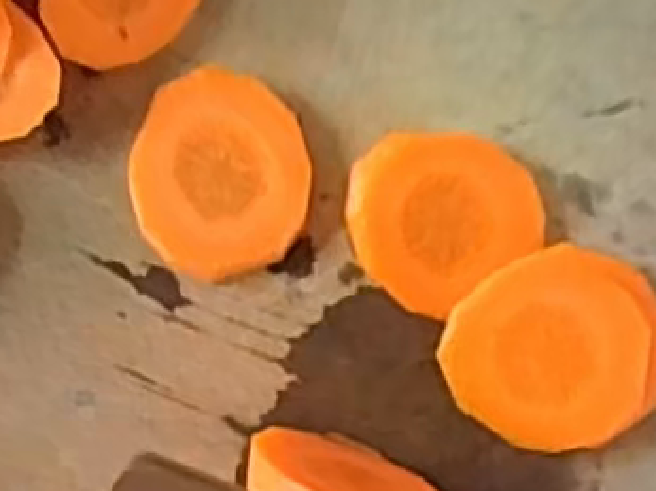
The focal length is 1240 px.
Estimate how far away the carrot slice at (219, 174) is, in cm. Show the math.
Edge pixels: (219, 67), (219, 283)
Actual size ≈ 4.8 cm
Size in the image = 283 - 67 = 216 px
Distance from the camera = focal length · actual size / size in the image = 1240 · 4.8 / 216 = 27.6 cm
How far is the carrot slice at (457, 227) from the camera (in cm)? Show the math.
Edge pixels: (345, 224), (547, 224)
Actual size ≈ 4.6 cm
Size in the image = 547 - 345 = 202 px
Distance from the camera = focal length · actual size / size in the image = 1240 · 4.6 / 202 = 28.2 cm
